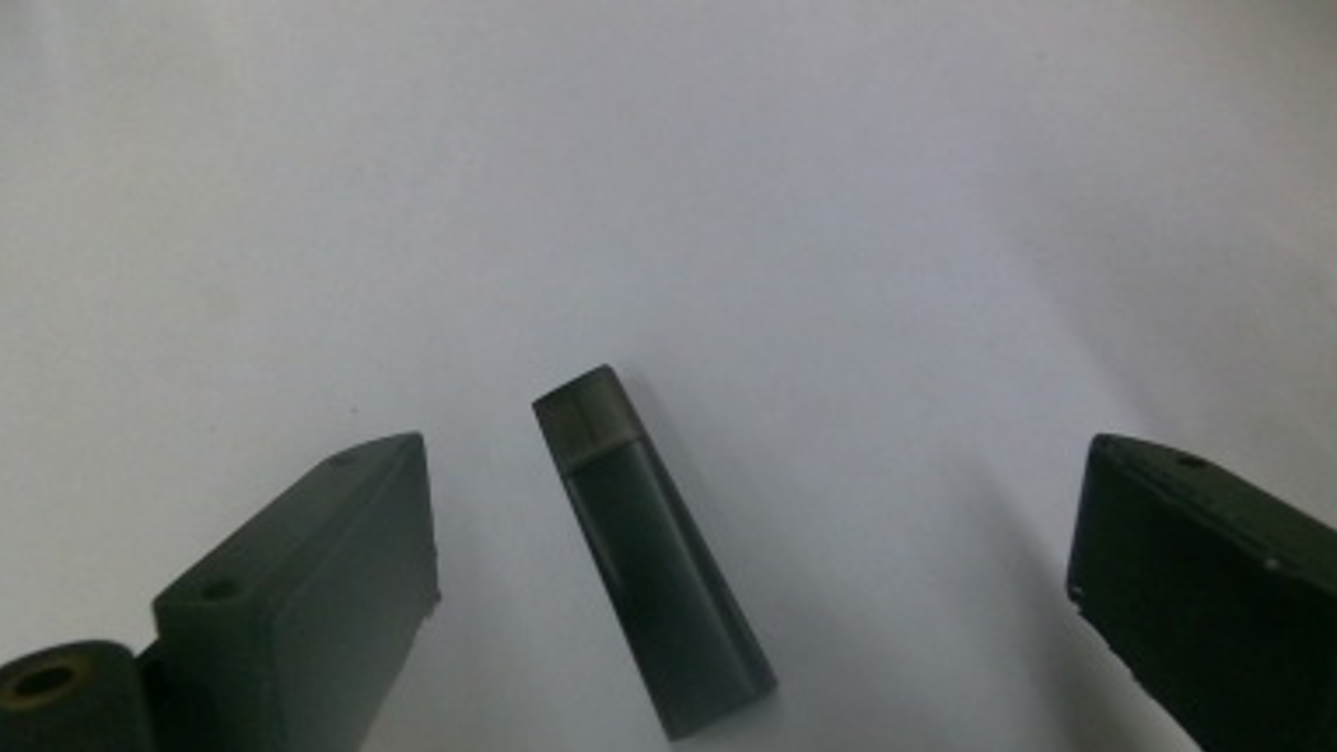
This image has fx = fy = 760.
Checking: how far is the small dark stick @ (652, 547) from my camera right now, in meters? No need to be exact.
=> Around 0.12 meters
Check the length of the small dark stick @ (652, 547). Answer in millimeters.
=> Around 60 millimeters
